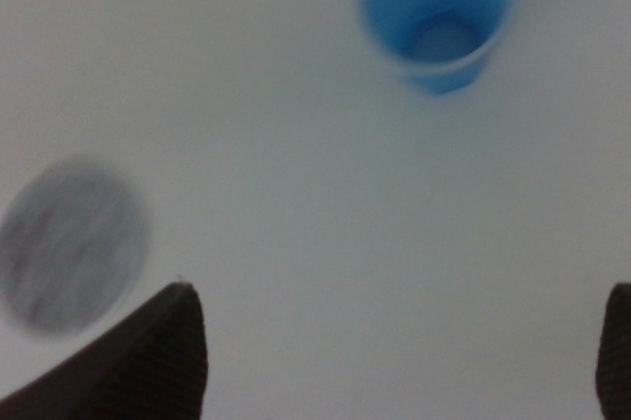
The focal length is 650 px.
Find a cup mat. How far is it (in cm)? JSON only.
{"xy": [65, 244], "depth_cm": 37.6}
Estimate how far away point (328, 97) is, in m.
0.365
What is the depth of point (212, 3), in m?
0.391
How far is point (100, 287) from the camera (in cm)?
36.7
